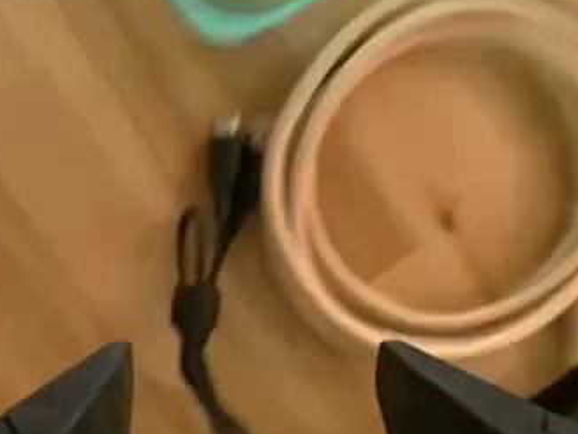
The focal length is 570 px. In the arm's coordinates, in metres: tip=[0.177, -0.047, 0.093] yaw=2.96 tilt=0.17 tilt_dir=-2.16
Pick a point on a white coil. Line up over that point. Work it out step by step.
White coil: pixel (464, 159)
Spot straight below the gripper: (219, 257)
Gap right in the picture ≈ 0.095 m
Gap up in the picture ≈ 0.036 m
Picture right, in the arm's axes = (cos(yaw), sin(yaw)) = (cos(2.96), sin(2.96)) = (-0.984, 0.181)
Picture up, in the arm's axes = (-sin(yaw), cos(yaw)) = (-0.181, -0.984)
Move = gap right * picture right + gap up * picture up = 0.095 * (-0.984, 0.181) + 0.036 * (-0.181, -0.984) = (-0.100, -0.018) m
Target = tip + move = (0.177, -0.047) + (-0.100, -0.018) = (0.077, -0.065) m
Distance to move = sqrt((-0.100)^2 + (-0.018)^2) = 0.102 m
Already lined up (within 0.02 m)? 0.102 >= 0.02, so no
